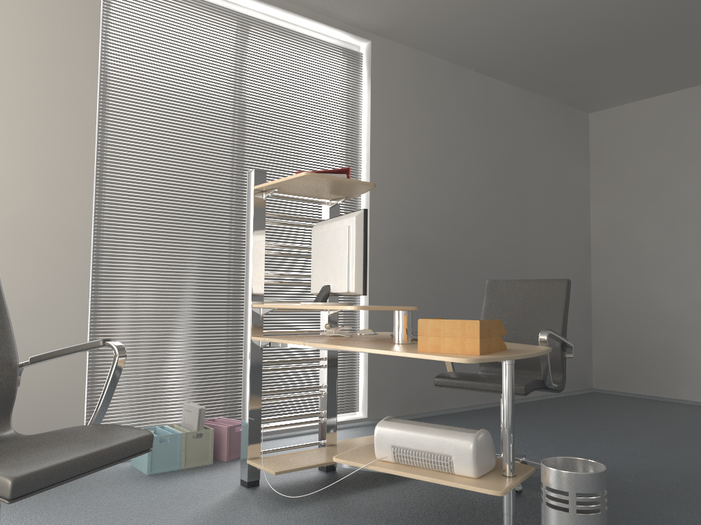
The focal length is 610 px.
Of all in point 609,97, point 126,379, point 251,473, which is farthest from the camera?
point 609,97

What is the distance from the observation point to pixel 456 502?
9.10 ft

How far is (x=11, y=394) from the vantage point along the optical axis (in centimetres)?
184

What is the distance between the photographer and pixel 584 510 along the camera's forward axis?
2116mm

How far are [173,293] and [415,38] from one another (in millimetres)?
2747

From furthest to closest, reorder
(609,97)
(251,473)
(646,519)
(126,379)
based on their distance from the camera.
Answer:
(609,97)
(126,379)
(251,473)
(646,519)

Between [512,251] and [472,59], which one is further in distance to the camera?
[512,251]

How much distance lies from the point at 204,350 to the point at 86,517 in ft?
4.63

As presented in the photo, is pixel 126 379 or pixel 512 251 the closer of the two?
pixel 126 379

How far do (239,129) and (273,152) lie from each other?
28 cm

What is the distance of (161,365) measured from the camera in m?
3.65

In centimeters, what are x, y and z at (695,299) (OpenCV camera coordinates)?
(321, 34, 569)

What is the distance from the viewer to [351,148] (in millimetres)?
4639

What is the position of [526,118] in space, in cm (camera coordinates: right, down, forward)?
(171, -140, 593)

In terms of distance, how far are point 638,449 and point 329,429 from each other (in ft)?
6.70

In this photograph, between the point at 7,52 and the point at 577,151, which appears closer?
the point at 7,52

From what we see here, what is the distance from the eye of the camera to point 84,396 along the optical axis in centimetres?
331

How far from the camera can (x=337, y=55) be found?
4596mm

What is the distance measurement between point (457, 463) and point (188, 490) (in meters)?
1.41

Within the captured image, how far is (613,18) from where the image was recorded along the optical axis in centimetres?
444

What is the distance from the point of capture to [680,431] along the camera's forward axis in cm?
440

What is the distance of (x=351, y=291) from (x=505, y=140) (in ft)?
11.9

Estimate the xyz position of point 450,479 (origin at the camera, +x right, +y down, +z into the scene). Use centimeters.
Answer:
(35, 77, 216)
